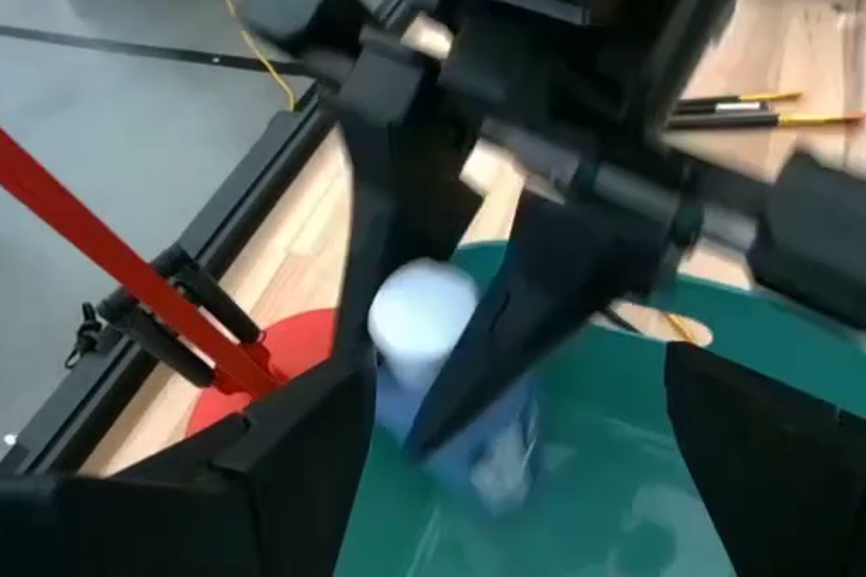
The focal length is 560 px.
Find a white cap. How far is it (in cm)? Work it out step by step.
Position in the image: (427, 296)
Edges: (387, 365), (448, 264)
Apparent span = √((448 - 387)² + (365 - 264)²) = 118 px
Physical span ≈ 3.1 cm
Distance = focal length × physical span / apparent span = 560 × 3.1 / 118 = 14.7 cm
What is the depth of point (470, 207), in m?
0.168
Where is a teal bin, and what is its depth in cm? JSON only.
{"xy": [614, 519], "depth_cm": 26.1}
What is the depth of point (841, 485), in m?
0.061
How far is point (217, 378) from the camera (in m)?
0.222
